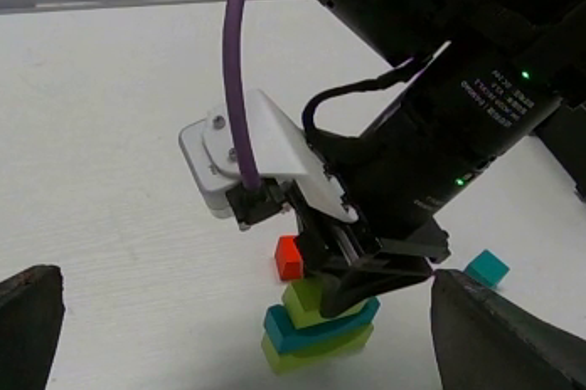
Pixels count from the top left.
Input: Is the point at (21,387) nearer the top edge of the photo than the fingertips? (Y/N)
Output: N.
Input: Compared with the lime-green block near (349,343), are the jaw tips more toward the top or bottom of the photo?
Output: Top.
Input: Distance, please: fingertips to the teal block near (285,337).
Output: 29.2 centimeters.
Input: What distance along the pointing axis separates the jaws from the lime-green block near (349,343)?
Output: 14.6 centimeters.
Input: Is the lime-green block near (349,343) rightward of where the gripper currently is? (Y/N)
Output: Y.
